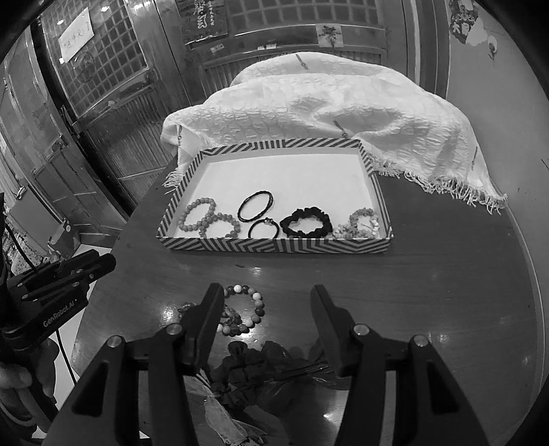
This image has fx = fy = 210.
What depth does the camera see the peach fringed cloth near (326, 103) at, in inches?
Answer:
About 14.7 inches
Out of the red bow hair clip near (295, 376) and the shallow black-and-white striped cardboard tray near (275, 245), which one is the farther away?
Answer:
The shallow black-and-white striped cardboard tray
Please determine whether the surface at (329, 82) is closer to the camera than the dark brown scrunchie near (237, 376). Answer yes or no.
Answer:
No
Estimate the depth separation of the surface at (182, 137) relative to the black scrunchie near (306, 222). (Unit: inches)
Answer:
About 3.9 inches
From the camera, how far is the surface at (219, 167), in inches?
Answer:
About 16.5 inches
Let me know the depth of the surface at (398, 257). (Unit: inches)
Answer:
About 9.5 inches
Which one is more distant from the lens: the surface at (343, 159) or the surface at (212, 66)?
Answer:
The surface at (212, 66)
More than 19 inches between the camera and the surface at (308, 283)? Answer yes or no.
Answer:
No
